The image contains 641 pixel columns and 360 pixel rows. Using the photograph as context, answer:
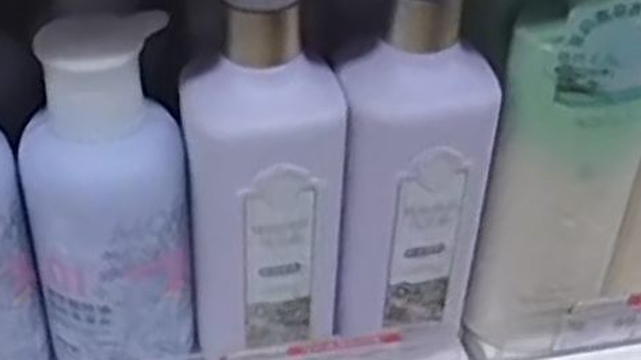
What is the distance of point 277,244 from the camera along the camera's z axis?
1.640ft

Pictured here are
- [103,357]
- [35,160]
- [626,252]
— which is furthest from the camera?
[626,252]

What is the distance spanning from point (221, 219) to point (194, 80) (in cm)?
6.8

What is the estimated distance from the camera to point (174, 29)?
1.810ft

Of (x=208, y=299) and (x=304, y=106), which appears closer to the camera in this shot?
(x=304, y=106)

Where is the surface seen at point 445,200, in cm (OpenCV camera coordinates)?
(6.1, 1.1, 50.7)

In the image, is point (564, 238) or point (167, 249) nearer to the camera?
point (167, 249)

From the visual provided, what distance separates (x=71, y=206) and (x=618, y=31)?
0.849 ft

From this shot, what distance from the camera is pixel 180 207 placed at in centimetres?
49.5

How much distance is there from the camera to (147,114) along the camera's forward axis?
1.574ft

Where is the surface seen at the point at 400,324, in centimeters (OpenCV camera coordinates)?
(4.3, 7.8, 55.5)

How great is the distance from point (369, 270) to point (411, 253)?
0.024 metres

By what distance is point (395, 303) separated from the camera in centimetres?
54.5

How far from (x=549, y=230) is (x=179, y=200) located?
0.640ft

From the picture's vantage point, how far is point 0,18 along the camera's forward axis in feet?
1.758

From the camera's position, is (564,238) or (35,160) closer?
(35,160)

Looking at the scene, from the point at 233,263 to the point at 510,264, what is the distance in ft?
0.509

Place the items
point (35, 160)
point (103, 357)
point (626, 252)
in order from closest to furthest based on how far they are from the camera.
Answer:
1. point (35, 160)
2. point (103, 357)
3. point (626, 252)

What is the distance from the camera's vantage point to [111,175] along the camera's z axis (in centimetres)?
46.6

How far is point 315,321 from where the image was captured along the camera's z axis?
547 mm

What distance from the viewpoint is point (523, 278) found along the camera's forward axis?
56.3 cm

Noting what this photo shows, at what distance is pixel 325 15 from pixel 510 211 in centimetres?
15.0

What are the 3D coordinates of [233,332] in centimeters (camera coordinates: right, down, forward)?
(-4.6, 8.1, 53.6)
